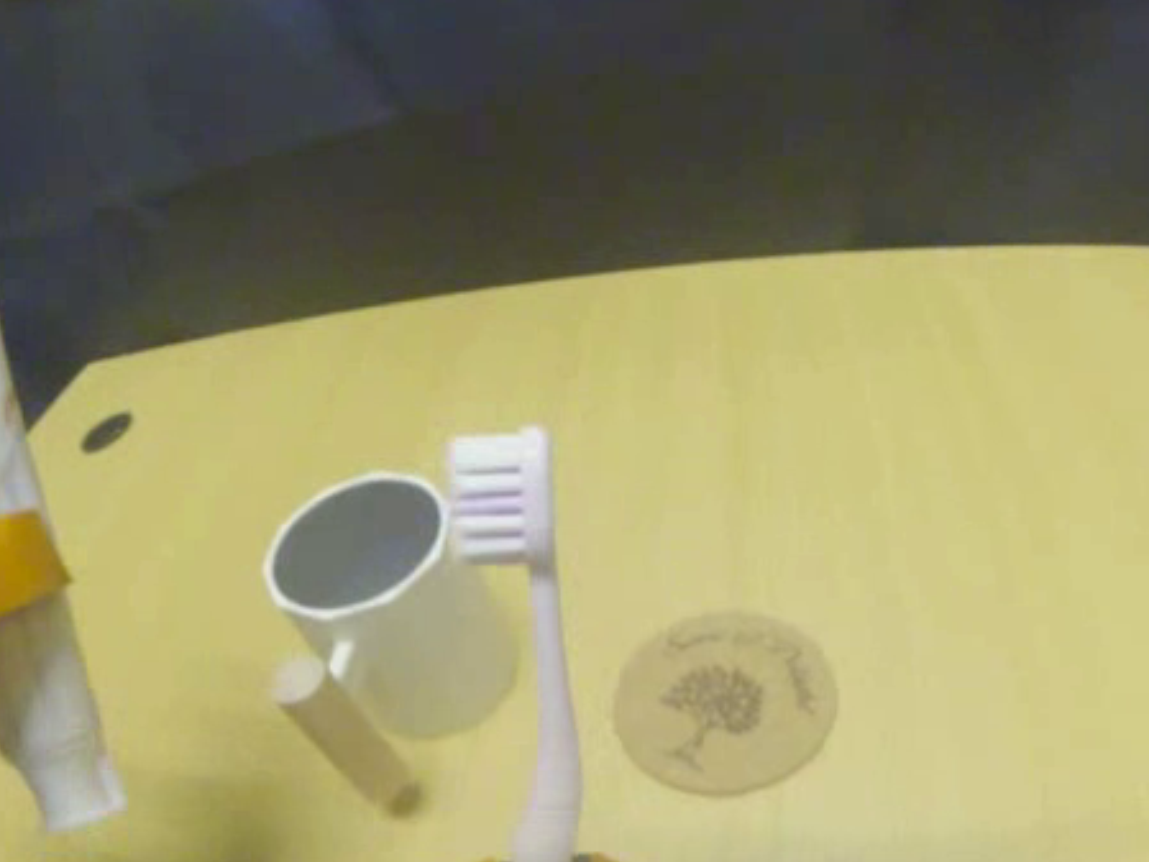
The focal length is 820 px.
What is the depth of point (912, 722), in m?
0.30
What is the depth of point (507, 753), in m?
0.34
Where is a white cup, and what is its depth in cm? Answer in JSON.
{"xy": [405, 666], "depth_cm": 31.5}
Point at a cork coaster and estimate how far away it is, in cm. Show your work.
Position in the image: (725, 686)
Opposite edges: (615, 704), (835, 704)
Span in pixels = 835 - 615 = 220 px
True span ≈ 9.3 cm
Depth = focal length · true span / span in pixels = 820 · 9.3 / 220 = 34.7 cm
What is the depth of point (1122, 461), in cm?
36.3
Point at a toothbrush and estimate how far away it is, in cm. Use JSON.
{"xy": [497, 461], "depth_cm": 14.4}
